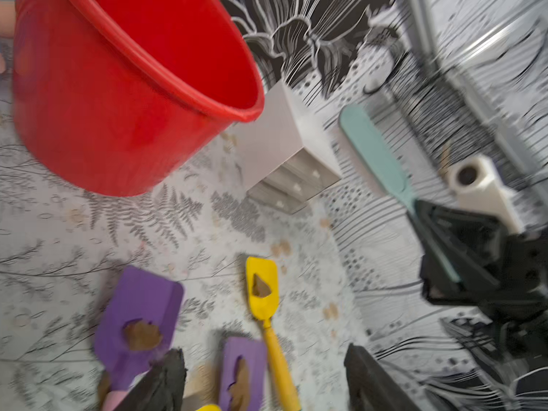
(1) Depth-wise, the bucket or the purple trowel at (147,298): which comes first?
Solution: The bucket.
(2) Would the purple trowel at (147,298) go between two walls 0.05 meters apart? Yes or no?
Solution: No.
